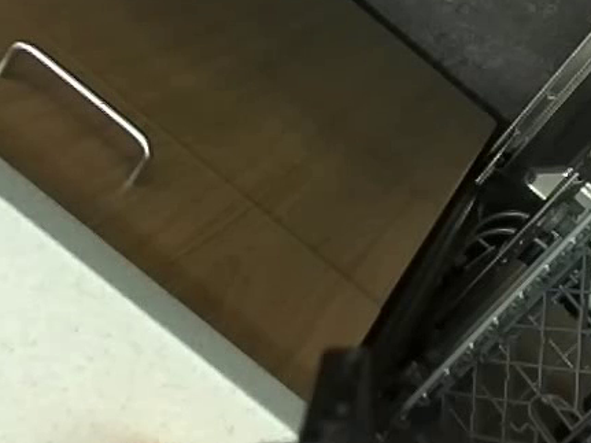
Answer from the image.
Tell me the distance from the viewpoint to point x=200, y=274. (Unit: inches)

24.2 inches.

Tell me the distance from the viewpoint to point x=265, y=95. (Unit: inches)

34.4 inches.

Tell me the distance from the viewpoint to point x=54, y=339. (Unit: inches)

22.1 inches.

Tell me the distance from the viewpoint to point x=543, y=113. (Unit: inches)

42.4 inches.

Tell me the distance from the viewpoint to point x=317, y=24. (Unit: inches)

43.6 inches.

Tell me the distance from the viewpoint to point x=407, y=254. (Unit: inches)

31.0 inches.

